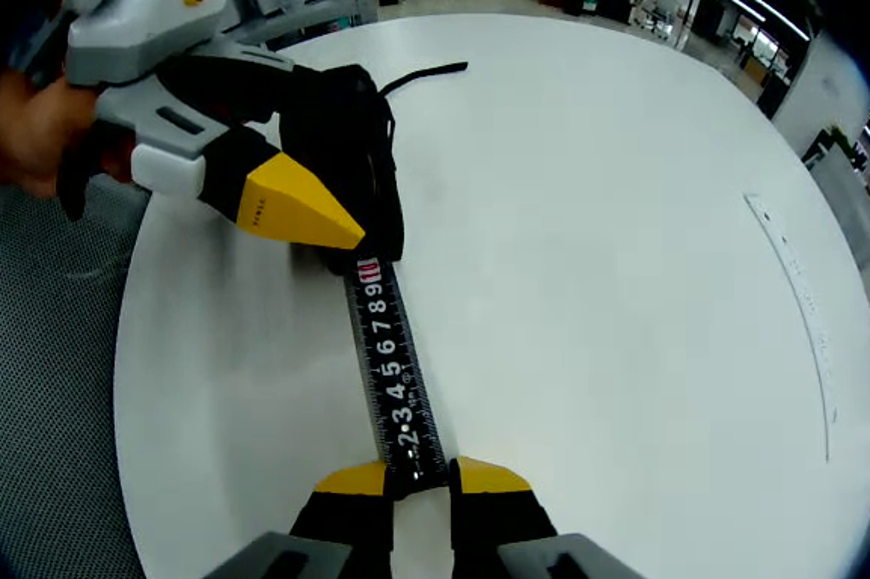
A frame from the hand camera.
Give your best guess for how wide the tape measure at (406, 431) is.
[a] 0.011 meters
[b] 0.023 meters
b

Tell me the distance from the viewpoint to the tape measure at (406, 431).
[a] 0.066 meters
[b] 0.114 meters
b

